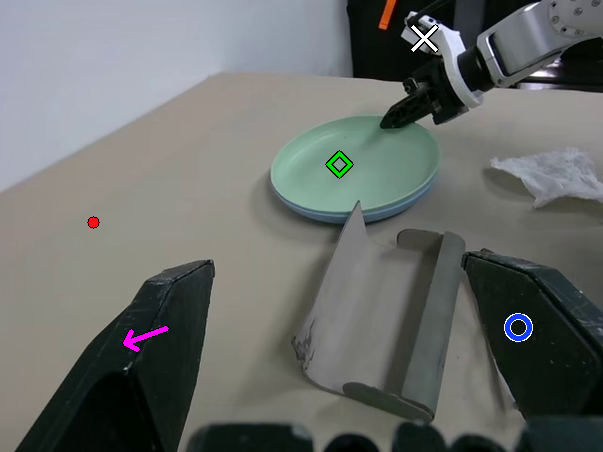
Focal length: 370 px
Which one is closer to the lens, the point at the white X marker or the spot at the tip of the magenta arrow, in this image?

spot at the tip of the magenta arrow

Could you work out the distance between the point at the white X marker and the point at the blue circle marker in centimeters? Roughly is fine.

41

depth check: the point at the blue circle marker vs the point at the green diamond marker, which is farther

point at the green diamond marker

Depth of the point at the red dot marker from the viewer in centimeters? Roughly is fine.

44

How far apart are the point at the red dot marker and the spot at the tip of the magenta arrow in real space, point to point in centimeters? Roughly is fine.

44

